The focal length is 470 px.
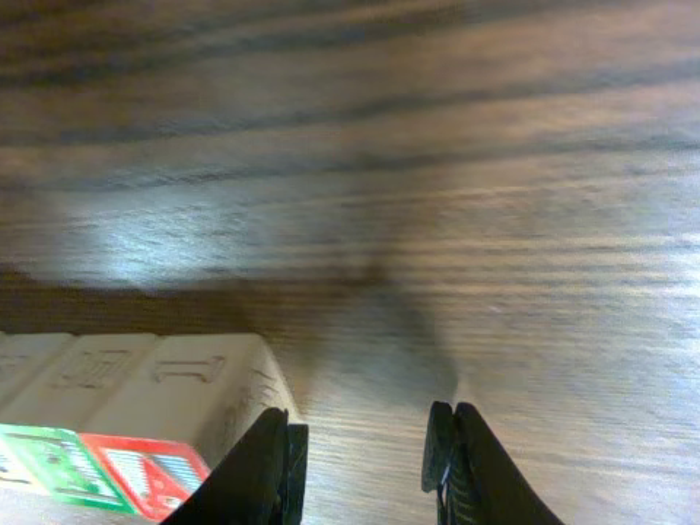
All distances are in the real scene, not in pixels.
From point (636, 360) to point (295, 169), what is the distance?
68mm

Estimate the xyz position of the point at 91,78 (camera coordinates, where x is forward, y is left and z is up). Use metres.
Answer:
(0.083, 0.047, 0.033)

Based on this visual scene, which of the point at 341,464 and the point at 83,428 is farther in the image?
the point at 341,464

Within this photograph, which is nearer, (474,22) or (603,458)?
(474,22)

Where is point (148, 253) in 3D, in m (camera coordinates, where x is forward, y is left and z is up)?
(0.103, 0.045, 0.002)

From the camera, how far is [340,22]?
67mm

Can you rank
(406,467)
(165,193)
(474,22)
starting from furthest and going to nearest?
1. (406,467)
2. (165,193)
3. (474,22)

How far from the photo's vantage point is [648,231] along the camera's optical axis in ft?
0.233

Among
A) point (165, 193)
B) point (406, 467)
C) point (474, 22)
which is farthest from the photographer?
point (406, 467)

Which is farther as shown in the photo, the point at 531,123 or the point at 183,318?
the point at 183,318

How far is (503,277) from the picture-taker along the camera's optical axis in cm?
8.2

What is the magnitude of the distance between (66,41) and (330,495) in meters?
0.127

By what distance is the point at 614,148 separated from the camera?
6.6cm

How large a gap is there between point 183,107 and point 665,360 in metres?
0.094

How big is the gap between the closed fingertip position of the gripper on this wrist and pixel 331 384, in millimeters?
16

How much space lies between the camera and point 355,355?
0.102 meters

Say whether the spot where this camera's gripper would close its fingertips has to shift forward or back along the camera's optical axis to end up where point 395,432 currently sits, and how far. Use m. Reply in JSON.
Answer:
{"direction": "forward", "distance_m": 0.018}

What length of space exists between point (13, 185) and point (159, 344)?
0.160 ft

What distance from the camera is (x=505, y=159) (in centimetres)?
7.1

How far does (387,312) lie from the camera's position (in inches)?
3.68

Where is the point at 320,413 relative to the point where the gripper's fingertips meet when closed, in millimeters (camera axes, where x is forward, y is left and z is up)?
(22, 5, -3)

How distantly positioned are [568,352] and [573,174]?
3.4cm

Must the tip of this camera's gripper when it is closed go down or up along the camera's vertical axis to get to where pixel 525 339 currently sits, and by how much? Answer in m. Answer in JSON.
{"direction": "up", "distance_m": 0.020}

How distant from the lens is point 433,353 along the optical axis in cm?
9.6

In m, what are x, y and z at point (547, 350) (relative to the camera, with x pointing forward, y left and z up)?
(0.088, -0.036, -0.016)

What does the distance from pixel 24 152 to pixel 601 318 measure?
0.118 metres

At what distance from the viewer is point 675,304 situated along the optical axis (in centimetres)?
7.6
